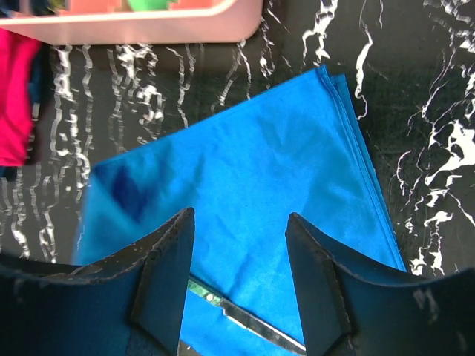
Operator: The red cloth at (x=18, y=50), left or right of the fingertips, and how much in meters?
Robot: The side offset from the fingertips to the red cloth at (x=18, y=50) works out to 0.269 m to the left.
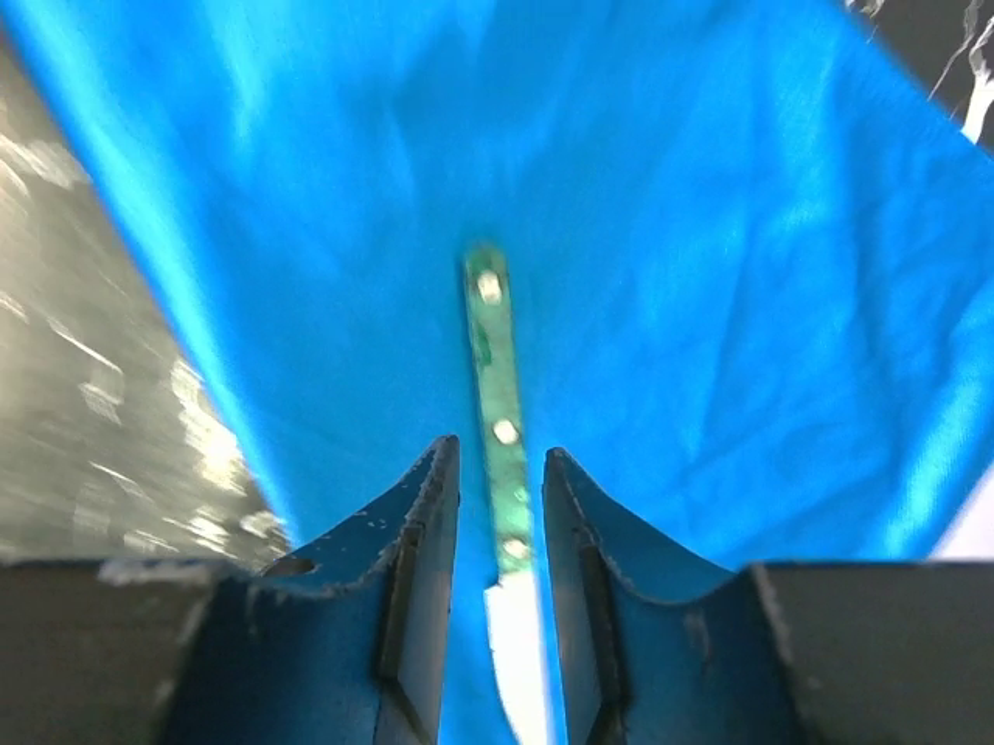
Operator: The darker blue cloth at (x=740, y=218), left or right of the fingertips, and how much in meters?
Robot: The side offset from the fingertips to the darker blue cloth at (x=740, y=218) works out to 0.075 m to the right.
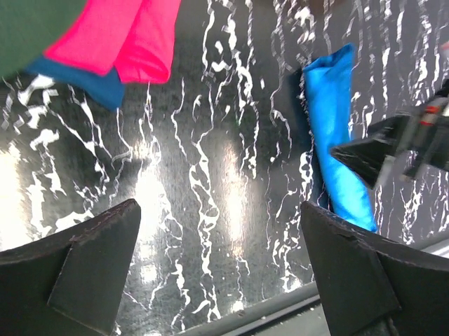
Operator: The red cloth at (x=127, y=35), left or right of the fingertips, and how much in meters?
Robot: The side offset from the fingertips to the red cloth at (x=127, y=35) works out to 0.079 m to the left.
